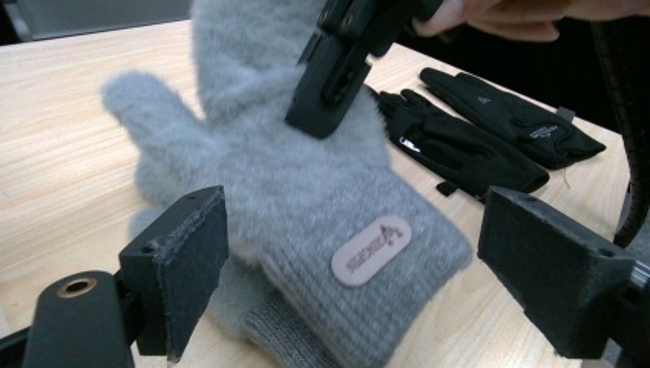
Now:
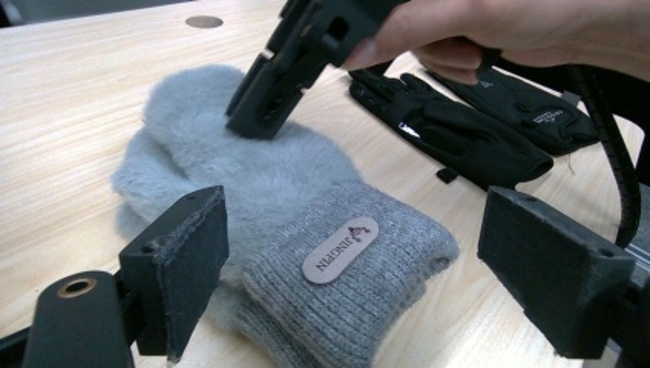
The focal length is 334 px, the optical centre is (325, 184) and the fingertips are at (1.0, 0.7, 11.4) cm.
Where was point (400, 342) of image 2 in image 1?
[402, 350]
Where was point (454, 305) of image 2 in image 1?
[454, 315]
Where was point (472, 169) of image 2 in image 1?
[471, 182]
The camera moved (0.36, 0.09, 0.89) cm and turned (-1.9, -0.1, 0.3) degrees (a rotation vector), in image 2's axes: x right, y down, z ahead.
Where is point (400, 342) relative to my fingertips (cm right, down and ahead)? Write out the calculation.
Same point in image 1: (402, 350)
Lens distortion: small
Without the rotation = (402, 350) rotated by (1.9, 0.1, -0.3) degrees = (402, 336)
Shift in y = 336 − 342 = -6 px, too small to triangulate
Depth ≈ 17.7 cm
Right of the camera = (x − centre x) × depth ÷ focal length = (400 − 325) × 17.7 ÷ 334 = 4.0 cm
Down from the camera = (y − centre y) × depth ÷ focal length = (342 − 184) × 17.7 ÷ 334 = 8.4 cm
From the fingertips = (right, down, depth) − fingertips = (4.0, 8.4, 17.7) − (1.0, 0.7, 11.4) = (3.0, 7.7, 6.3) cm
Would closing now pinch that exact spot? no
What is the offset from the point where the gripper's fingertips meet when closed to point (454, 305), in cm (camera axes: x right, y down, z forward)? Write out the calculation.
Same point in image 1: (454, 315)
Lens distortion: small
Without the rotation = (454, 315) rotated by (1.9, 0.1, -0.3) degrees = (454, 302)
Shift in y = 302 − 305 = -3 px, too small to triangulate
Depth ≈ 19.5 cm
Right of the camera ≈ 7.6 cm
Down from the camera ≈ 7.2 cm
From the fingertips = (right, down, depth) − fingertips = (7.6, 7.2, 19.5) − (1.0, 0.7, 11.4) = (6.6, 6.5, 8.1) cm
Would closing now pinch that exact spot? no
